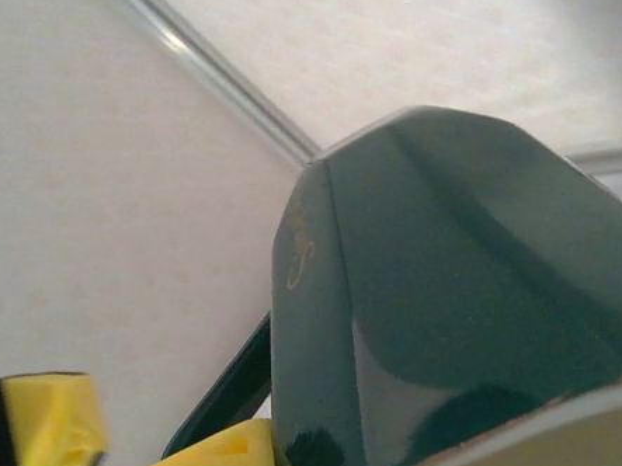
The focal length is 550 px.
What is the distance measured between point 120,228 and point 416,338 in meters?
0.746

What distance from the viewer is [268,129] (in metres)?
0.874

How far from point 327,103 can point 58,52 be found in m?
0.365

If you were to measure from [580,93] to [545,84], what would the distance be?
0.033 metres

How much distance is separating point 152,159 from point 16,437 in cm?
59.6

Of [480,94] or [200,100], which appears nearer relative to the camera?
[480,94]

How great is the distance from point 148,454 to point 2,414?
0.591 m

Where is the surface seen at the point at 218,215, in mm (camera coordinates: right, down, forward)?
(-142, -26, 842)

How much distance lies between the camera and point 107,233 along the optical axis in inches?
29.56

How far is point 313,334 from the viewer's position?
0.085 metres

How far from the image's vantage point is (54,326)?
0.709 metres

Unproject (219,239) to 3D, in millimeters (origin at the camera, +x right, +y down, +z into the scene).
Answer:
(-140, 10, 842)

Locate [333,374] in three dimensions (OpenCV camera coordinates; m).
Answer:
(0.003, 0.019, 0.074)

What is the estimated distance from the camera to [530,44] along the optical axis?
0.514 meters

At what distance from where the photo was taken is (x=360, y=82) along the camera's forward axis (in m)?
0.694

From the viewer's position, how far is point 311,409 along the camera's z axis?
75mm

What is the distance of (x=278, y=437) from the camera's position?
0.260 feet

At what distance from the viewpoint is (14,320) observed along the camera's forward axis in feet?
2.243

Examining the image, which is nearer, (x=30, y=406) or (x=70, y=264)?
(x=30, y=406)

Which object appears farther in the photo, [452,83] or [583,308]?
[452,83]

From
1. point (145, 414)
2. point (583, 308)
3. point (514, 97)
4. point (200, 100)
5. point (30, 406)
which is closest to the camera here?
point (583, 308)

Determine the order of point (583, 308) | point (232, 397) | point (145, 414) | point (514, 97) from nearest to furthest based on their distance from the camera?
point (583, 308) → point (232, 397) → point (514, 97) → point (145, 414)

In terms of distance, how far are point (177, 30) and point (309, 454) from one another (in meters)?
0.806
